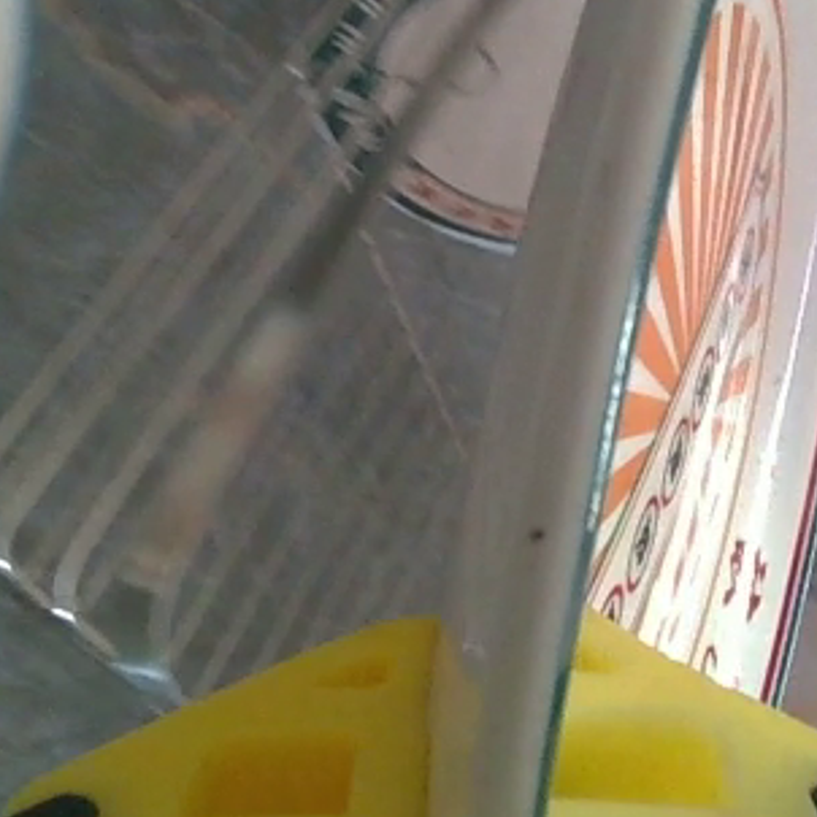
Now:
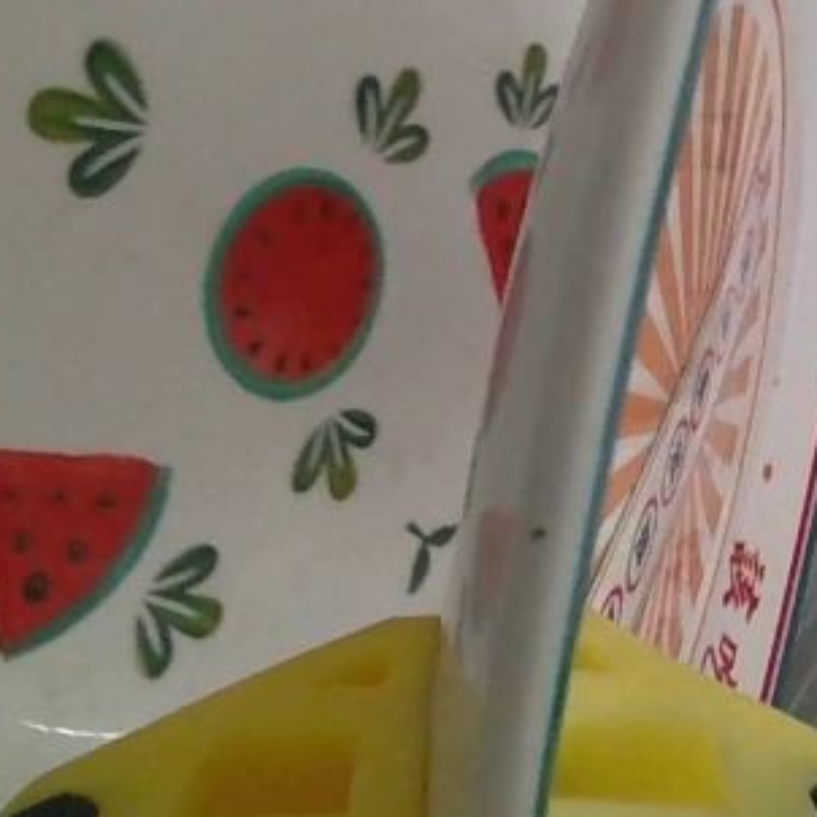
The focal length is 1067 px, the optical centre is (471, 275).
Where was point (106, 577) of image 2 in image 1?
out of view
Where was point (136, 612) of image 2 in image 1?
out of view
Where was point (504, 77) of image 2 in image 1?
out of view
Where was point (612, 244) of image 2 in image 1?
moved
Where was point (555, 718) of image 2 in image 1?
on the gripper
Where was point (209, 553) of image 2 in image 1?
out of view
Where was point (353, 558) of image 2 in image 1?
out of view
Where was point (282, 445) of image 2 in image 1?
out of view
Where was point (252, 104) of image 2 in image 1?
out of view
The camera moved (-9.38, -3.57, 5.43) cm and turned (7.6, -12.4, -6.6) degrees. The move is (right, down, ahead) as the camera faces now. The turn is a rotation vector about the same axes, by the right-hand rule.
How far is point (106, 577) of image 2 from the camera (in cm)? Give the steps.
Same point in image 1: out of view, so can't triangulate
Depth by eye ≈ 16.4 cm
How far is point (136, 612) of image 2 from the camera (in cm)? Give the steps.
Same point in image 1: out of view, so can't triangulate
Depth by eye ≈ 16.9 cm
